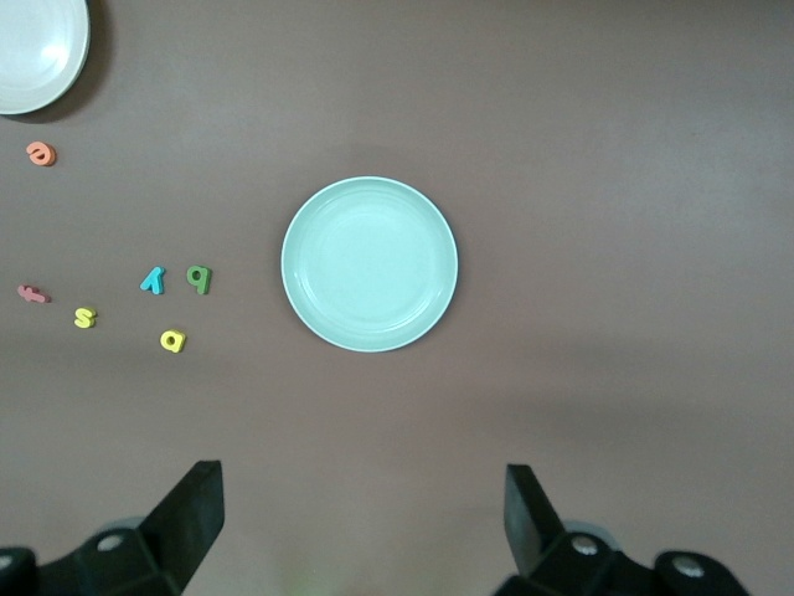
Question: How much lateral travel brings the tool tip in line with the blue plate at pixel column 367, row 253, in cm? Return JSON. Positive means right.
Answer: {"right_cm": -2.3}

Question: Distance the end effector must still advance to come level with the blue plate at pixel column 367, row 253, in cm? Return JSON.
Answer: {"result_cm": 40.4}

